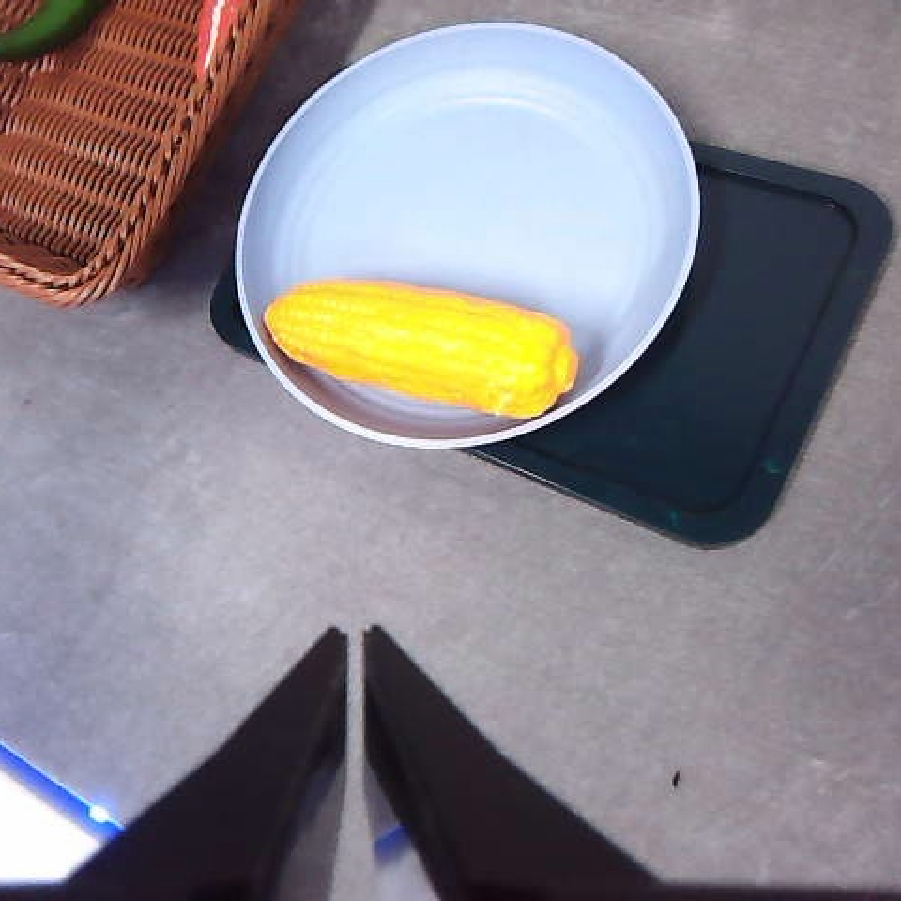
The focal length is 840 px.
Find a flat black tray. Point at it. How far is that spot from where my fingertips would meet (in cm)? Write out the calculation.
Where the fingertips would meet: pixel (357, 651), depth ≈ 12.3 cm
Flat black tray: pixel (748, 357), depth ≈ 34.1 cm
Ahead = object depth - fingertip depth = 34.1 - 12.3 = 21.8 cm
Right of the fingertips ≈ 15.8 cm
Down from the fingertips ≈ -6.6 cm
Total distance = √(ahead² + right² + down²) = √(21.8² + 15.8² + (-6.6)²) = 27.7 cm
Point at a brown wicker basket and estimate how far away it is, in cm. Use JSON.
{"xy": [19, 169], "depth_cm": 47.0}
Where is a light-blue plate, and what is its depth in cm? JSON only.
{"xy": [488, 151], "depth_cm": 39.7}
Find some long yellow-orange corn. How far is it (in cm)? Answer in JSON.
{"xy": [419, 346], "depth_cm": 33.2}
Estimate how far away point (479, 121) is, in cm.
40.2
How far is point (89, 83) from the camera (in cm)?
47.2
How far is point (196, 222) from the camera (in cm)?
44.0
